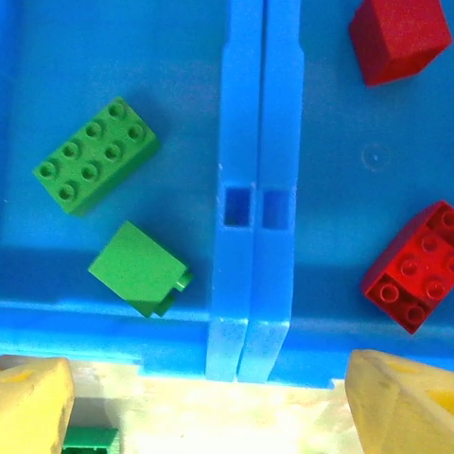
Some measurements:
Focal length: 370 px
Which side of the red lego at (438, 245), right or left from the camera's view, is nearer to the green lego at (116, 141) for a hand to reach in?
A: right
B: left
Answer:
B
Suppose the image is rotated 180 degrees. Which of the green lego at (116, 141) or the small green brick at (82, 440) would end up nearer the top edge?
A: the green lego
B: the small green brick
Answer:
B
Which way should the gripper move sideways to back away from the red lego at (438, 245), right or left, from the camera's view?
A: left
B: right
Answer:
A
